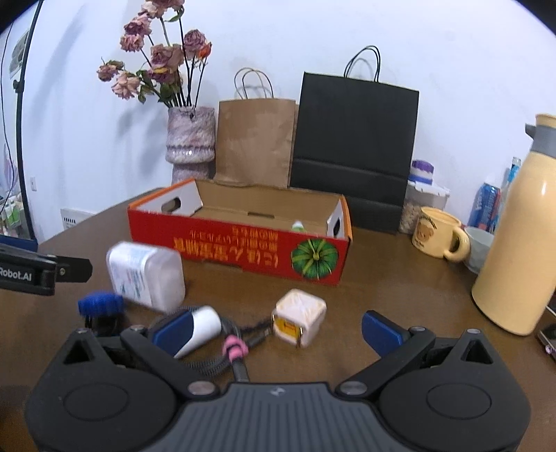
### So which is further, the cube at pixel x=301, y=318 or the box at pixel x=240, y=249?
A. the box
B. the cube
A

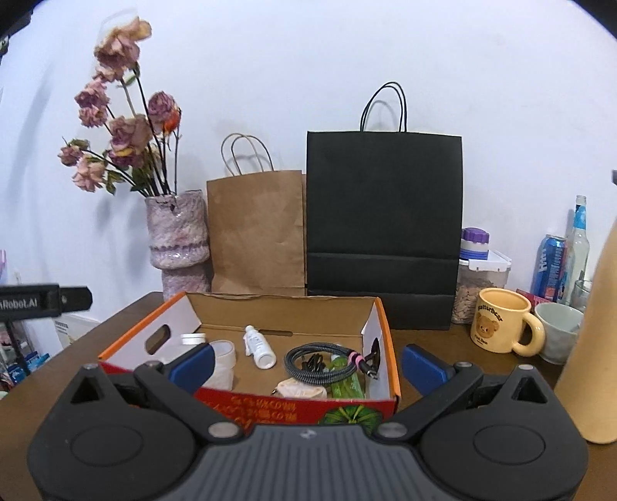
### So which is further, the brown paper bag at pixel x=257, y=231 or the yellow bear mug at pixel x=501, y=327?
A. the brown paper bag
B. the yellow bear mug
A

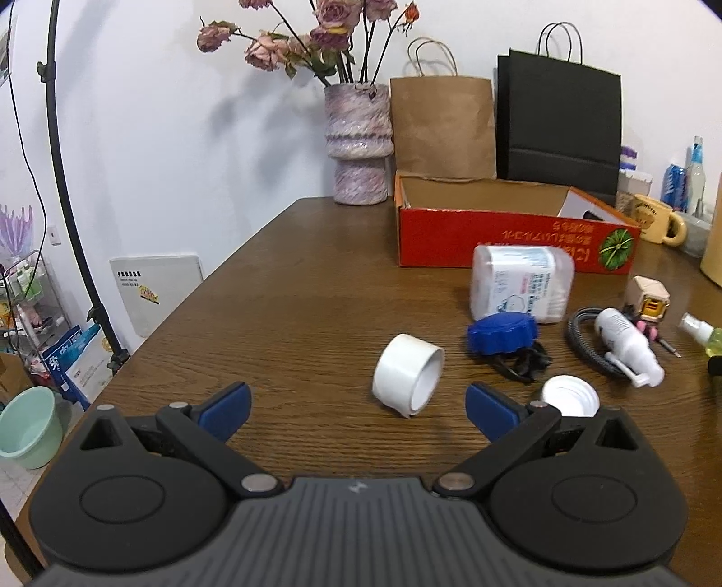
### So which is further, the white tape roll at pixel x=408, y=380 or point x=550, y=287?
A. point x=550, y=287
B. the white tape roll at pixel x=408, y=380
A

